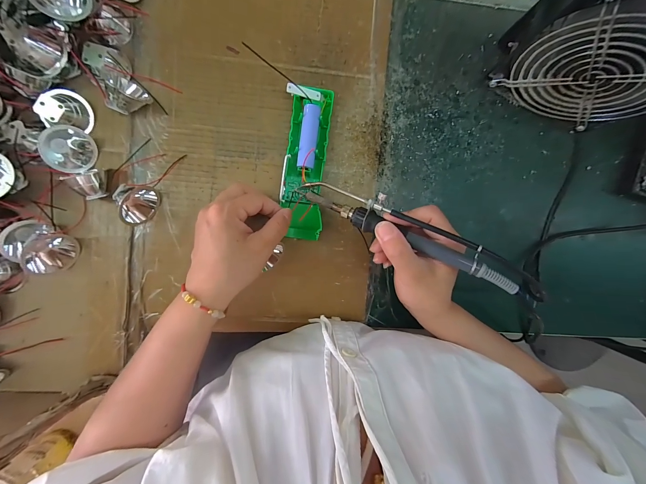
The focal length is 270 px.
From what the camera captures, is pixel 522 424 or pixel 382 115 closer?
pixel 522 424

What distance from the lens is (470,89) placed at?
313 millimetres

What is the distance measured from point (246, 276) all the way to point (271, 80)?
21.4cm

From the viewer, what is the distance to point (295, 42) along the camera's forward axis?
29.3 centimetres

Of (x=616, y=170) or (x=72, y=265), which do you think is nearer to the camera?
(x=72, y=265)

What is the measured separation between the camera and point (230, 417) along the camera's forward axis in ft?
0.62

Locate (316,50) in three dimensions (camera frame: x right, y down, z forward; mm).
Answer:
(-7, -208, 295)

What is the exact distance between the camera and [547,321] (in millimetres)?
560

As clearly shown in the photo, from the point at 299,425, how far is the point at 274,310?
0.15m

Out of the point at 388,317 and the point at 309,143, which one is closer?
the point at 309,143

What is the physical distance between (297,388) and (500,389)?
155 mm

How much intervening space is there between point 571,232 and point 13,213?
0.61 m

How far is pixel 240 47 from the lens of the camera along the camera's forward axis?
0.29 metres

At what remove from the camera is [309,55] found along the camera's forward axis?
11.62 inches

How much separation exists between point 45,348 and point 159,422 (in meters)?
0.16

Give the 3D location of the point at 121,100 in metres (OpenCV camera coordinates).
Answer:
(-0.196, -0.138, 0.265)

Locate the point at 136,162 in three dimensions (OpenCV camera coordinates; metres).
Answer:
(-0.197, -0.084, 0.287)

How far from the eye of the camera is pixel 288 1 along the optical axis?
287 millimetres

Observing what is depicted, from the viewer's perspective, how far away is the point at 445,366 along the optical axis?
0.726 feet

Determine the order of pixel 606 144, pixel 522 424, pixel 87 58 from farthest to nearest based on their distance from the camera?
pixel 606 144 > pixel 87 58 > pixel 522 424

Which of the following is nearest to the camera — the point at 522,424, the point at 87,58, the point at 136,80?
the point at 522,424

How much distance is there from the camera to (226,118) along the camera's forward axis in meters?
0.30

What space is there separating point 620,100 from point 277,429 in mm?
399
